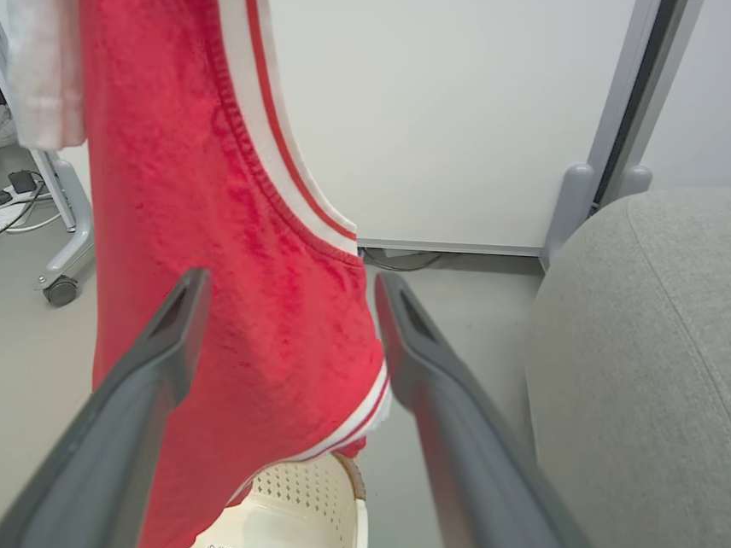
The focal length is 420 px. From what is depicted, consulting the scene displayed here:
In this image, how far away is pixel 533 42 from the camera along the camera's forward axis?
0.58m

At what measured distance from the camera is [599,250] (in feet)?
1.36

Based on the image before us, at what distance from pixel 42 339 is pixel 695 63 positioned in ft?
3.69

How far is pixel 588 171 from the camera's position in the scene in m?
0.69

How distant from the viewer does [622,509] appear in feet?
0.94

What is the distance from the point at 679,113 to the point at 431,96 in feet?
1.12

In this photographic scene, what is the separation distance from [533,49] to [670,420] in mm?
503

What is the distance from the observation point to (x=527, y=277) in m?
0.85

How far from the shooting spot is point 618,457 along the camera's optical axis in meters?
0.30

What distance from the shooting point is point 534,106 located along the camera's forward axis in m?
0.64

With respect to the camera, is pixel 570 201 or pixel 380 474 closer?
pixel 380 474

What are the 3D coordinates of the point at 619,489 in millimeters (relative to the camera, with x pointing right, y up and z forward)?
(162, -139, 294)

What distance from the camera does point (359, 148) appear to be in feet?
2.29

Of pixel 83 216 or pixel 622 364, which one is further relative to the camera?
pixel 83 216

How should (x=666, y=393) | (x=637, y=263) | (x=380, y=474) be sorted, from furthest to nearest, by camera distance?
(x=380, y=474), (x=637, y=263), (x=666, y=393)

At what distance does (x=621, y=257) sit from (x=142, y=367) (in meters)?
0.41

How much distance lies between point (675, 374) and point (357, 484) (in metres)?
0.26

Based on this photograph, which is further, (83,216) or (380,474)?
(83,216)

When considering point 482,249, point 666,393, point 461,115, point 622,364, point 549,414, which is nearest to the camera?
point 666,393

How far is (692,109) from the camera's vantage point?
62.5 centimetres

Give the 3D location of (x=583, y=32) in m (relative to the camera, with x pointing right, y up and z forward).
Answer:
(0.282, 0.315, 0.572)

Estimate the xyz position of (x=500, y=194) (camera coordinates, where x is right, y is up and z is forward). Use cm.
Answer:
(22.1, 13.4, 73.4)

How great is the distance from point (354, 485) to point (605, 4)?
636 mm
